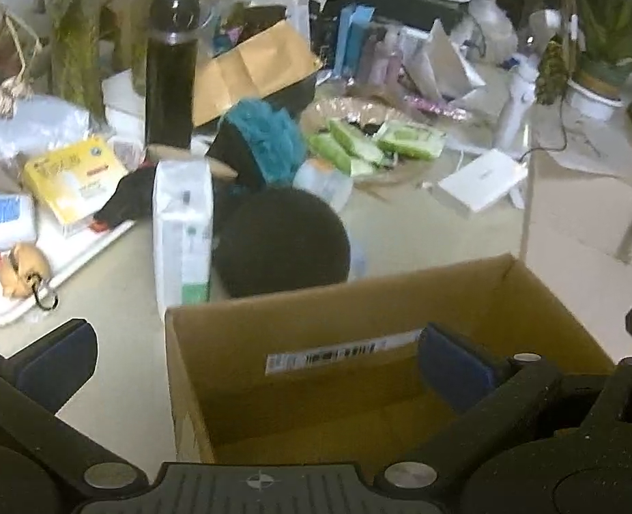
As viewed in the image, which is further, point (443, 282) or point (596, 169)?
point (596, 169)

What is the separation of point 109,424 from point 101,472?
37.2 cm

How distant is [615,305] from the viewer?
131.0 cm

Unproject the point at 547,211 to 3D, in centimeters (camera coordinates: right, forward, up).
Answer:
(73.0, 147.3, 12.8)

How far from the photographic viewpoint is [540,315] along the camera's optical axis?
1.136 ft

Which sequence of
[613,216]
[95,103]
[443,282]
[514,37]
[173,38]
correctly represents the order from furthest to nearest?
1. [613,216]
2. [514,37]
3. [95,103]
4. [173,38]
5. [443,282]

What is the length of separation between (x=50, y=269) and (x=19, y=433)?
0.477 metres

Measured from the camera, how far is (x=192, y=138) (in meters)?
0.708

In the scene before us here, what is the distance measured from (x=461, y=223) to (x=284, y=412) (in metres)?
0.425

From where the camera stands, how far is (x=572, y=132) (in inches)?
58.44

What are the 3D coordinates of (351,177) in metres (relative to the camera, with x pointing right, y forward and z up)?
(0.050, 0.703, 0.111)

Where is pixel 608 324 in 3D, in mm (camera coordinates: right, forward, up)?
(833, 1260, -207)

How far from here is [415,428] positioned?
1.390ft

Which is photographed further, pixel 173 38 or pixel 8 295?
pixel 173 38

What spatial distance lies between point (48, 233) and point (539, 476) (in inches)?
22.49

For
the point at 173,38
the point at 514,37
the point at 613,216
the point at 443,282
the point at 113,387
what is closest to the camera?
the point at 443,282

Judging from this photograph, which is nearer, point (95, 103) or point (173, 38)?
point (173, 38)

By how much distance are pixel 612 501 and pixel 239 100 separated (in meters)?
0.618

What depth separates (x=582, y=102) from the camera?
5.248ft

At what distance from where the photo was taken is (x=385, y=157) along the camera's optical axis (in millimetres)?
754

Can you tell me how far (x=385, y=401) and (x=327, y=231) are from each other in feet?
0.559

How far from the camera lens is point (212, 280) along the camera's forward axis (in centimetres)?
52.2

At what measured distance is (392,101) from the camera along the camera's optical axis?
85.7 cm
